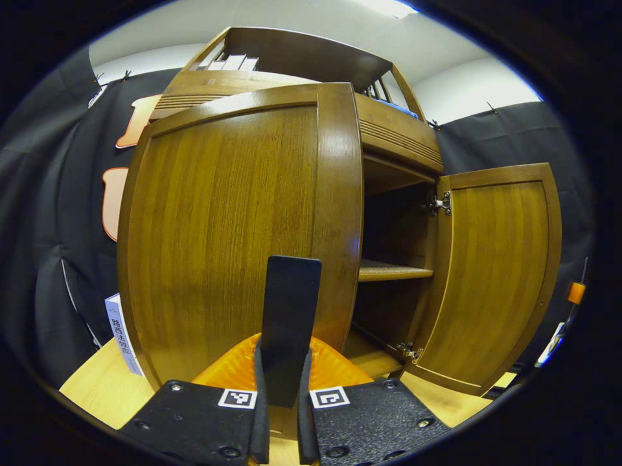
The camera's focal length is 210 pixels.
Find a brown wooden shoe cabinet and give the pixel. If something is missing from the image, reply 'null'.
[386, 129]

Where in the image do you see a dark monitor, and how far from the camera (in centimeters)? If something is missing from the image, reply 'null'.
null

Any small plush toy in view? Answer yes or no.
No

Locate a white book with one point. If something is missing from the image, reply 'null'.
[122, 330]

